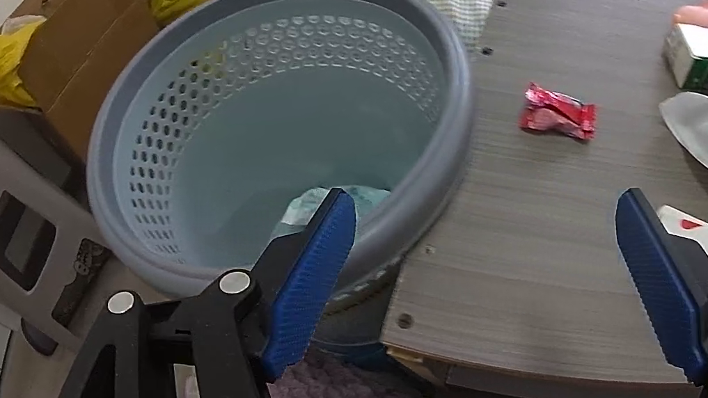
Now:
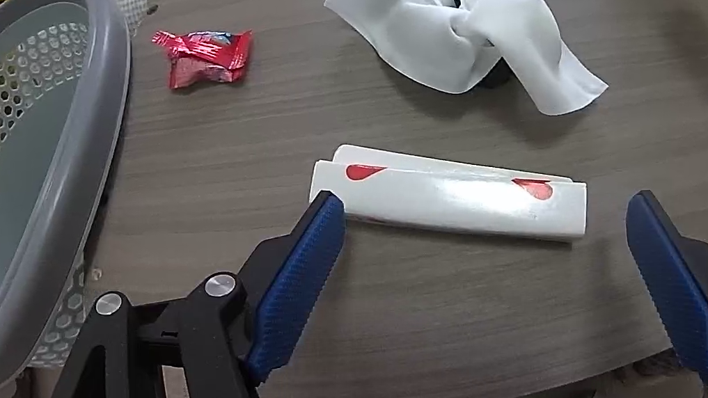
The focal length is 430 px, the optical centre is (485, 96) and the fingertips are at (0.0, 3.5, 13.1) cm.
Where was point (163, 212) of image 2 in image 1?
[515, 219]
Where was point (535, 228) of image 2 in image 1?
out of view
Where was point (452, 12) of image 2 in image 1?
out of view
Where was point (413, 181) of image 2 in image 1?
out of view
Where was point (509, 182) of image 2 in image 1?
out of view
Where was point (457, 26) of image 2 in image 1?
out of view
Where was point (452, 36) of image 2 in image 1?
out of view
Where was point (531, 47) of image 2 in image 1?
out of view
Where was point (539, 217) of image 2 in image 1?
out of view
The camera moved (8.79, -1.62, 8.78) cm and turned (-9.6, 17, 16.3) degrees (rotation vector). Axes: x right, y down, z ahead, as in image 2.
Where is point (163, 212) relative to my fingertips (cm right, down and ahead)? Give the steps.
Match in image 1: (515, 219)
Lens distortion: too large to triangulate
Depth: about 12.7 cm
Right of the camera: about -12.4 cm
Down from the camera: about 4.5 cm
Offset = (right, down, depth) - fingertips = (-12.4, 4.5, 12.7) - (0.0, 3.5, 13.1) = (-12.4, 1.0, -0.4) cm
Would closing now pinch that exact spot? no
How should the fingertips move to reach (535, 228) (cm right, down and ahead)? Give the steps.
Match in image 1: out of view, so can't triangulate
Depth: about 12.5 cm
Right of the camera: about 1.5 cm
Down from the camera: about 4.0 cm
Offset = (right, down, depth) - fingertips = (1.5, 4.0, 12.5) - (0.0, 3.5, 13.1) = (1.5, 0.5, -0.6) cm
Would closing now pinch that exact spot? yes
